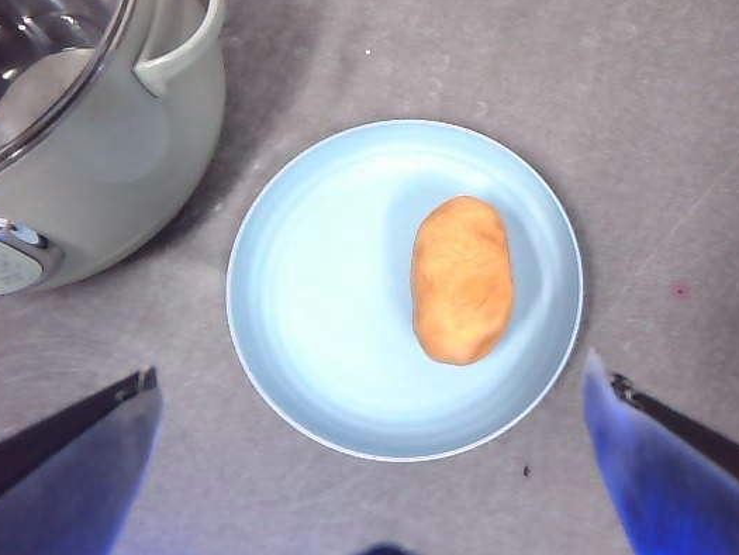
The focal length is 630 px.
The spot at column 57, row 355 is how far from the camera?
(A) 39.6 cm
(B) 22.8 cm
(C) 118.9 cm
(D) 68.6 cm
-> A
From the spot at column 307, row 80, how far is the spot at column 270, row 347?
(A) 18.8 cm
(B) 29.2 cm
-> A
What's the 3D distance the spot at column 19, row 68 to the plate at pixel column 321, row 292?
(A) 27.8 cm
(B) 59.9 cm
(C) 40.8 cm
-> A
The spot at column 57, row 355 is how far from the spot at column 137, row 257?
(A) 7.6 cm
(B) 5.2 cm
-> A
